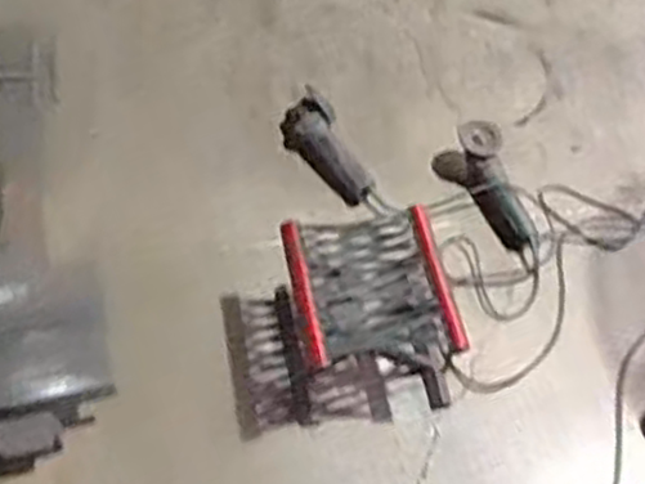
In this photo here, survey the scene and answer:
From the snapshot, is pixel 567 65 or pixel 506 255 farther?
pixel 567 65

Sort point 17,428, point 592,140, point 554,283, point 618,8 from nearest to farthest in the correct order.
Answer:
point 17,428 → point 554,283 → point 592,140 → point 618,8

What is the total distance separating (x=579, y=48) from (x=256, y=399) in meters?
1.21

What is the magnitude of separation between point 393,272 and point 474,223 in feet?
1.04

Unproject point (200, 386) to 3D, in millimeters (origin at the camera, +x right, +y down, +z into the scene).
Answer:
(-219, 259, 1621)

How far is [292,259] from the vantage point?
5.236 ft

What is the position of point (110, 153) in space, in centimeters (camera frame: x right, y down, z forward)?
(-45.0, -18.7, 191.9)

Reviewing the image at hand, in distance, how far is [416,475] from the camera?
157.0 cm

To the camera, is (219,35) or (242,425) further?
(219,35)

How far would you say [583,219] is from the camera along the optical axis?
1.89m

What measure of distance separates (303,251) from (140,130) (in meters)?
0.58

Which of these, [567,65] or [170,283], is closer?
[170,283]

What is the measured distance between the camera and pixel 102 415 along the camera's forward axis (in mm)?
1586

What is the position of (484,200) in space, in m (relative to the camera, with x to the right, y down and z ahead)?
(0.337, -0.087, 1.874)

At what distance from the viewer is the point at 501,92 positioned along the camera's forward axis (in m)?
2.10

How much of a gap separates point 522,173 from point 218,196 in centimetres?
66.0

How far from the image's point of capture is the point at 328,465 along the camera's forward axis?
155.7 centimetres

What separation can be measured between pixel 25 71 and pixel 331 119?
2.285ft

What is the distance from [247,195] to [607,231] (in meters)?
0.76

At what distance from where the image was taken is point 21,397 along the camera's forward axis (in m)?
1.57

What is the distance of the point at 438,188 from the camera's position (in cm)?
189.4

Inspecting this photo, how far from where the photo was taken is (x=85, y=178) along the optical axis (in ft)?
6.11

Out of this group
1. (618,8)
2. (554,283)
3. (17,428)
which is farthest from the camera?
(618,8)
